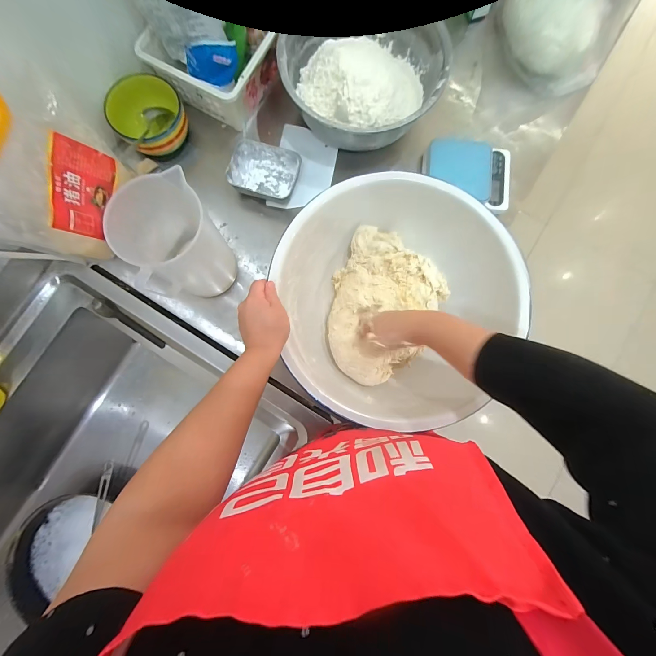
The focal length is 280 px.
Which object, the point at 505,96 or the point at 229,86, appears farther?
the point at 505,96

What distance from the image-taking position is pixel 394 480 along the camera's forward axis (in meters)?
0.19

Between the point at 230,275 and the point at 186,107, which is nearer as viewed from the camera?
the point at 230,275

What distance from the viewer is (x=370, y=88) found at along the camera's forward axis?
564 millimetres

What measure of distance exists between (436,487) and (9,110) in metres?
0.69

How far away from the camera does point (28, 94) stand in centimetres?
41.1

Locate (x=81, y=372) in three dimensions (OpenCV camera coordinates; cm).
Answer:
(-62.1, 11.3, 71.7)

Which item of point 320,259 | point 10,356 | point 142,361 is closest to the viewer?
point 320,259

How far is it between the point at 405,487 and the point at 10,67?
2.279 feet

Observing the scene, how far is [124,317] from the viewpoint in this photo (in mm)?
580

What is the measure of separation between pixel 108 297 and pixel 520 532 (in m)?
0.71

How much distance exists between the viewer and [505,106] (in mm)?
654

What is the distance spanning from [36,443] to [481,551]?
3.320ft

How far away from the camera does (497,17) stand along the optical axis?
0.66 metres

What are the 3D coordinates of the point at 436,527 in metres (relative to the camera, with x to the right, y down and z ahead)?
(0.058, 0.106, 0.151)

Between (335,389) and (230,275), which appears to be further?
(230,275)

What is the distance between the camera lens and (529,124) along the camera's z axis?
0.64 m

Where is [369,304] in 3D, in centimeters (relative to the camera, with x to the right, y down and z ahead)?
(7.1, -4.0, 49.3)

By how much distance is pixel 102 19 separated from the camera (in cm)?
50.0

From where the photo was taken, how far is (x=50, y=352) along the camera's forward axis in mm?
601

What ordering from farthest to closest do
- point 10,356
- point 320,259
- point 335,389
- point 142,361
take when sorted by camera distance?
point 142,361
point 10,356
point 320,259
point 335,389

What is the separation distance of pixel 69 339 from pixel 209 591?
0.72 m

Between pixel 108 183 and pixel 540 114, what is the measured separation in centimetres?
91.5
